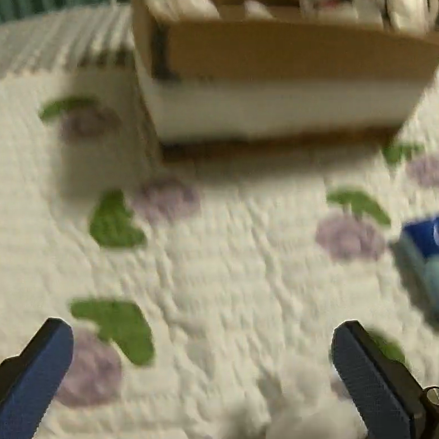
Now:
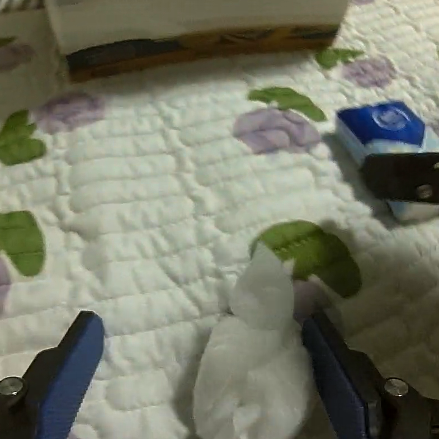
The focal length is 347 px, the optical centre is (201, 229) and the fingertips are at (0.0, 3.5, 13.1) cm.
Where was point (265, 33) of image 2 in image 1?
[342, 129]
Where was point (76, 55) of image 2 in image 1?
[173, 145]
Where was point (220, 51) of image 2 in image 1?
[299, 141]
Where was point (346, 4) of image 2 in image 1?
[415, 103]
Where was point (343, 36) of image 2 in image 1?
[407, 128]
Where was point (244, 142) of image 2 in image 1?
[324, 249]
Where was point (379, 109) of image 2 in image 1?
[438, 223]
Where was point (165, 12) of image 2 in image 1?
[259, 112]
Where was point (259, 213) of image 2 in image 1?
[336, 318]
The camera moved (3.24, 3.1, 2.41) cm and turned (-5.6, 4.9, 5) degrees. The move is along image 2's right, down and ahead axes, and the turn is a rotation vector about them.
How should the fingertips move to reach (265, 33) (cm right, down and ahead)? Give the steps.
Match in image 1: (342, 129)
Lens distortion: too large to triangulate
Estimated depth ~ 20.5 cm
Right of the camera ~ 4.4 cm
Down from the camera ~ -13.2 cm
From the fingertips = (right, down, depth) - fingertips = (4.4, -13.2, 20.5) - (0.0, 3.5, 13.1) = (4.4, -16.7, 7.4) cm
If I closed now, would that point be between the fingertips? no
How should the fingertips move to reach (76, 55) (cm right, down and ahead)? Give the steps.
Match in image 1: (173, 145)
Lens distortion: too large to triangulate
Estimated depth ~ 17.4 cm
Right of the camera ~ -7.3 cm
Down from the camera ~ -10.1 cm
From the fingertips = (right, down, depth) - fingertips = (-7.3, -10.1, 17.4) - (0.0, 3.5, 13.1) = (-7.3, -13.6, 4.3) cm
If I closed now, would that point be between the fingertips? no
